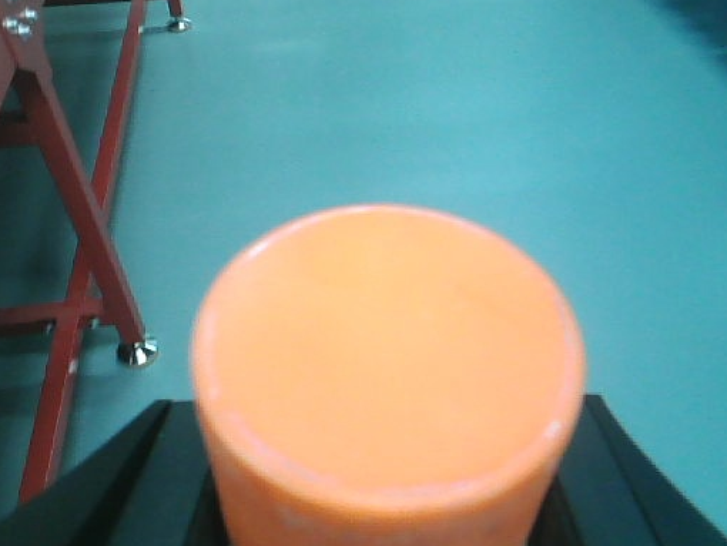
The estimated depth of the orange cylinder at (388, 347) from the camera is 0.3 ft.
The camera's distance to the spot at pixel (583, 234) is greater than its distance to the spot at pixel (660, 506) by 5.0 ft.
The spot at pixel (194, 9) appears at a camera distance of 7.8 ft.
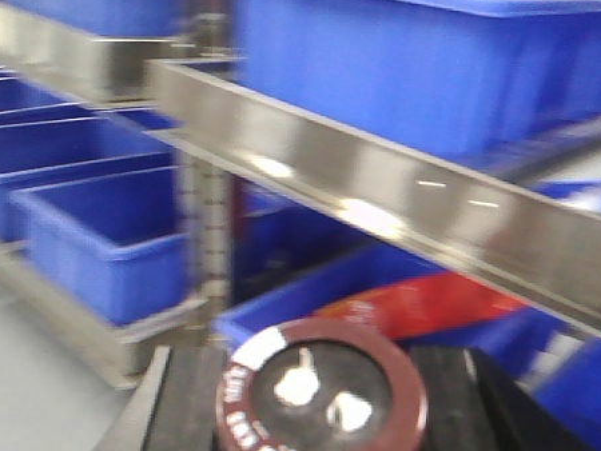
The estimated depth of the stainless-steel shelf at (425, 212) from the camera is 2.2 ft.
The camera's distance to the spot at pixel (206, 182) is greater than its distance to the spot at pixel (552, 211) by 1.9 ft.
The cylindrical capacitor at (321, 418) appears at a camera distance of 0.3 ft.
